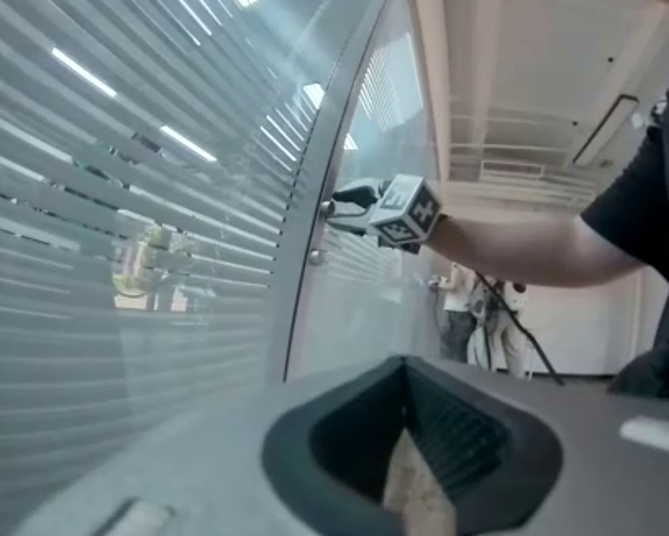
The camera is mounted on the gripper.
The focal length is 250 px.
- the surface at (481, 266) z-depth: 35 centimetres
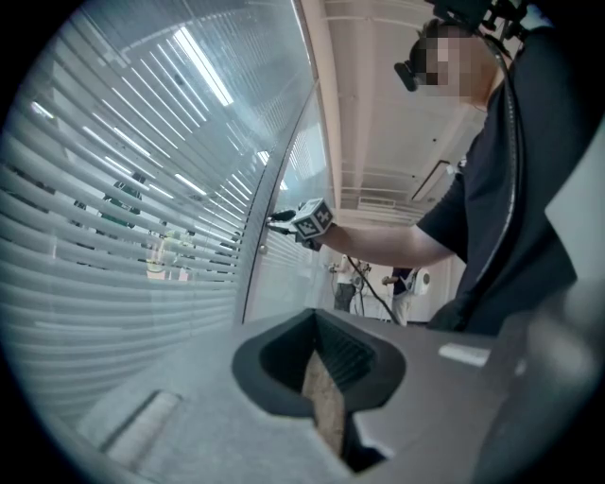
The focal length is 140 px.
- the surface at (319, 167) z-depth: 117 centimetres
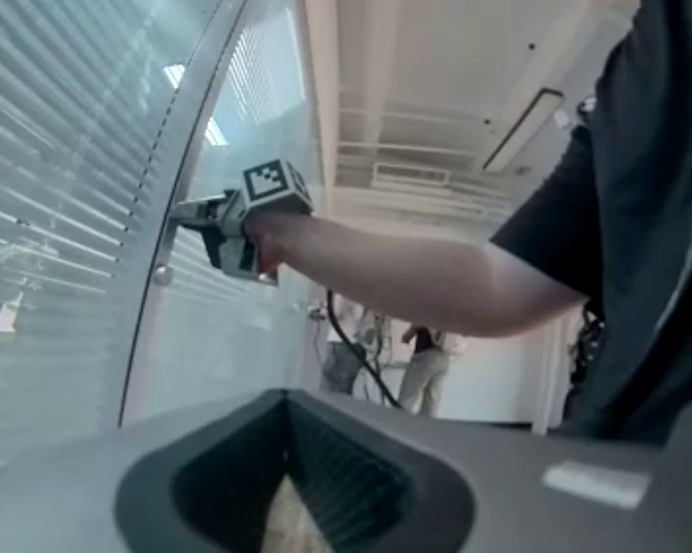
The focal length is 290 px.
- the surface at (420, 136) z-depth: 359 centimetres
